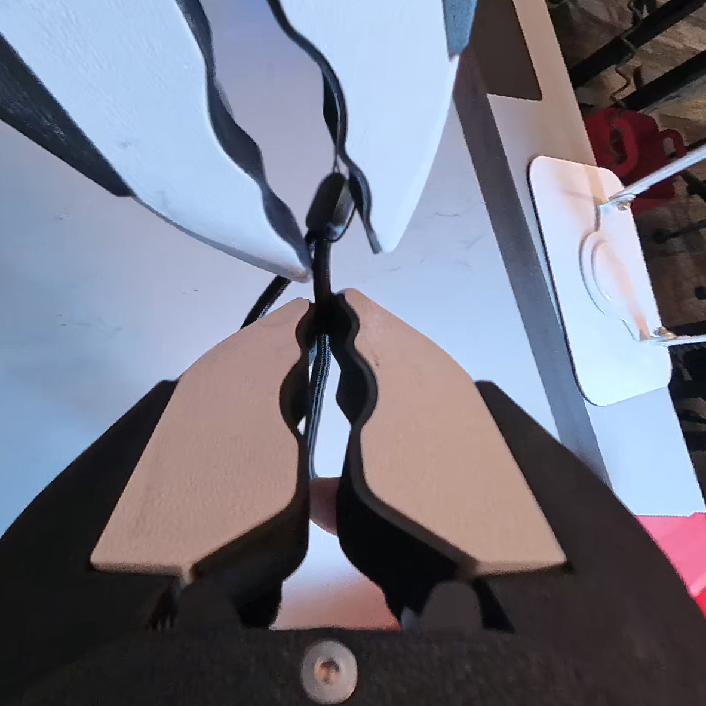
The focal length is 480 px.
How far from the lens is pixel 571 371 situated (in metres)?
0.411

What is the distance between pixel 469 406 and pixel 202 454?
48 mm

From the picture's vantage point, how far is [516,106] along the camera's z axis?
0.435 metres

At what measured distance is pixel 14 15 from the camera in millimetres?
67

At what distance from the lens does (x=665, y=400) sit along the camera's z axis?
1.615ft

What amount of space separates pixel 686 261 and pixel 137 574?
9.319ft

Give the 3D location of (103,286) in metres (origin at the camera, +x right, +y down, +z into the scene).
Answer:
(-0.115, -0.030, 0.212)

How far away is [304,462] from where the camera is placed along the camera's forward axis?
0.079 meters

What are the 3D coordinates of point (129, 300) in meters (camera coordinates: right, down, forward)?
(-0.105, -0.025, 0.218)

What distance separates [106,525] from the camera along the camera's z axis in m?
0.067

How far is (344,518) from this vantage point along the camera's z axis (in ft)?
0.268

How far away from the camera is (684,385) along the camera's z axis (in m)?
1.814

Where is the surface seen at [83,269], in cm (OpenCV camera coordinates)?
(-12.2, -3.8, 20.9)

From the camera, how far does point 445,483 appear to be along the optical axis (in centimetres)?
7.6
